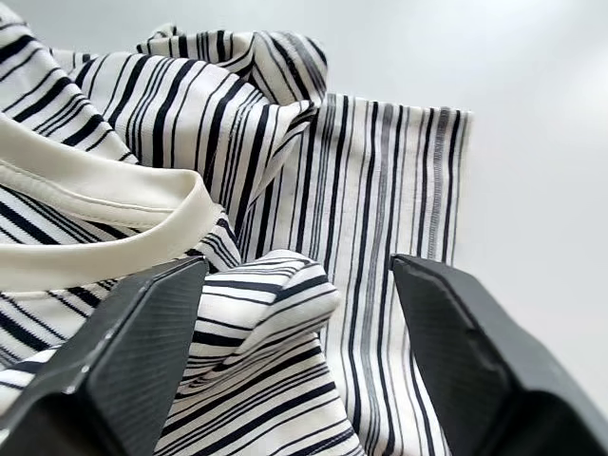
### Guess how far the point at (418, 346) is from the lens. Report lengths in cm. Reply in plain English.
Its depth is about 8.3 centimeters.

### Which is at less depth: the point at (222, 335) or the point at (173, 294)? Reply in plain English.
Should be the point at (173, 294).

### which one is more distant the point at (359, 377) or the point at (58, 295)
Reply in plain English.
I'd go with the point at (359, 377).

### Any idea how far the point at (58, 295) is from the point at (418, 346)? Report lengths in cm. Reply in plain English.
Best guess: 14.2 centimeters.

